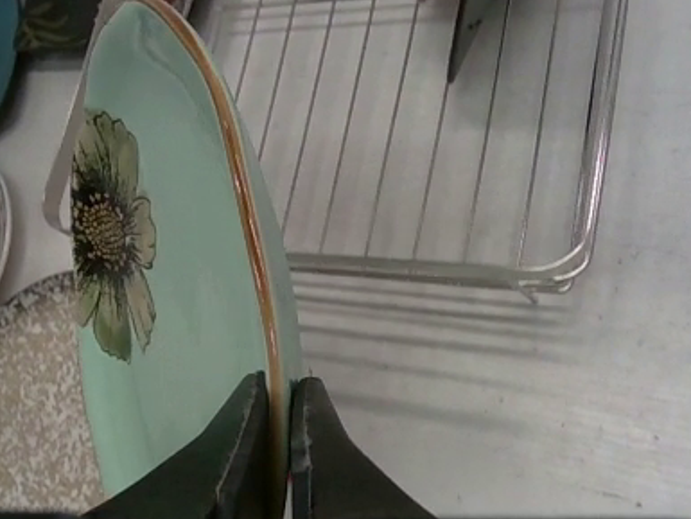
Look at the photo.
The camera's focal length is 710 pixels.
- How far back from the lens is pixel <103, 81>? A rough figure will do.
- The depth of pixel <103, 81> is 22 cm.
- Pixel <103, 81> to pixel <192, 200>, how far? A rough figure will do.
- The distance separating pixel <103, 81> and pixel <192, 200> is roughly 6 cm.
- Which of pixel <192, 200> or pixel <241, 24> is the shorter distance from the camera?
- Of the two, pixel <192, 200> and pixel <241, 24>, the one nearest the camera is pixel <192, 200>.
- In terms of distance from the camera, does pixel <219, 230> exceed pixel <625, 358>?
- no
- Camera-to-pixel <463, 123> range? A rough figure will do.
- Measured from the camera, pixel <463, 123> is 46 cm away.
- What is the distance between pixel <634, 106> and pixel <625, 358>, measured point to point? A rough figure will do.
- Going straight from pixel <634, 106> to pixel <625, 358> covers 15 cm.
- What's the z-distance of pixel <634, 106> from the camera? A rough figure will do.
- The estimated depth of pixel <634, 106> from the camera is 42 cm.
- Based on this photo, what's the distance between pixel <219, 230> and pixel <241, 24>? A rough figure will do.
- Pixel <219, 230> and pixel <241, 24> sit about 42 cm from each other.
